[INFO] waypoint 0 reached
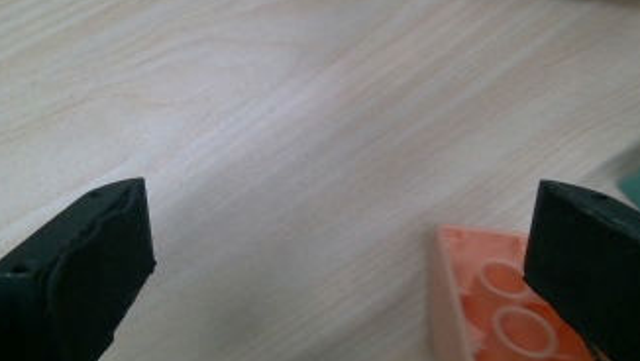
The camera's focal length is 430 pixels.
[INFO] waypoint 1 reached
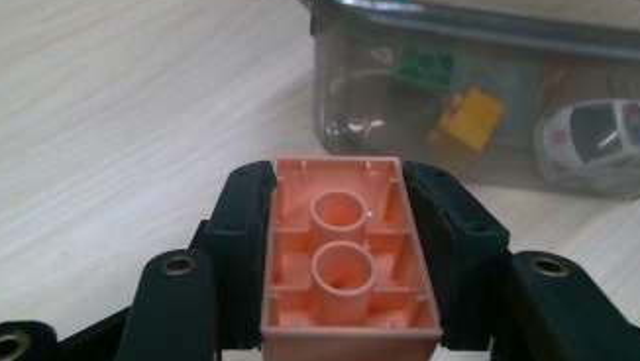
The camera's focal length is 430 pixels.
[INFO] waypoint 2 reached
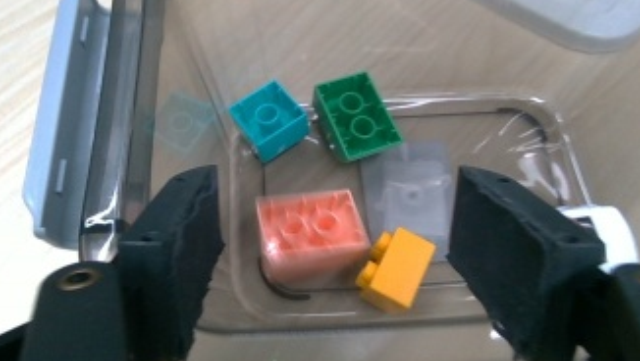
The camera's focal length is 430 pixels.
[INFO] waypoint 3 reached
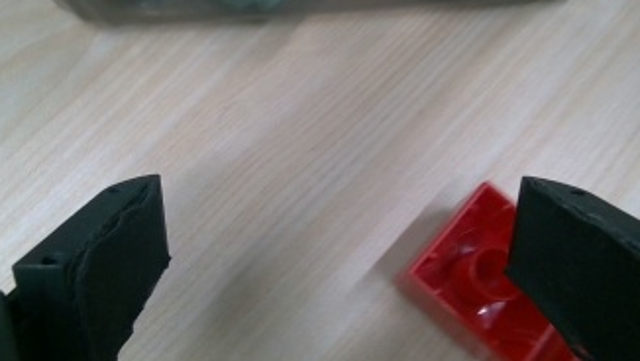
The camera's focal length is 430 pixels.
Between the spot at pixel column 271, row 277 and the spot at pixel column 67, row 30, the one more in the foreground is the spot at pixel column 271, row 277.
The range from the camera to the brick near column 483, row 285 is 0.10 metres.
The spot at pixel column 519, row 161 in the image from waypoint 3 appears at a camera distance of 0.13 metres.
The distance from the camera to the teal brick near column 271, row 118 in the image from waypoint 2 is 0.23 metres.
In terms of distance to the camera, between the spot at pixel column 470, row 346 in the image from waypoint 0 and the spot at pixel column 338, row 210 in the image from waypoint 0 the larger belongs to the spot at pixel column 338, row 210 in the image from waypoint 0.
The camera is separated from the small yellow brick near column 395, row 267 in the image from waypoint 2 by 0.19 metres.
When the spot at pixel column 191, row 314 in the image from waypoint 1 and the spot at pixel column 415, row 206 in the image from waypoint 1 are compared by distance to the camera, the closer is the spot at pixel column 191, row 314 in the image from waypoint 1.
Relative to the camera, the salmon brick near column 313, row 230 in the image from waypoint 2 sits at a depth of 0.20 metres.
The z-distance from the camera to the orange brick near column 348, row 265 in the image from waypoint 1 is 0.09 metres.
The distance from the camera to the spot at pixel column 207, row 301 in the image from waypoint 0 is 0.12 metres.
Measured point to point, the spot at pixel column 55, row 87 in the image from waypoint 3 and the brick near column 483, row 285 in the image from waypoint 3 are 0.14 metres apart.
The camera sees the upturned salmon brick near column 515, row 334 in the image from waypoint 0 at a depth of 0.09 metres.
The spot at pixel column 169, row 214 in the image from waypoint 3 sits 0.13 metres from the camera.
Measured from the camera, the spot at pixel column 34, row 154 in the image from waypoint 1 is 0.22 metres away.
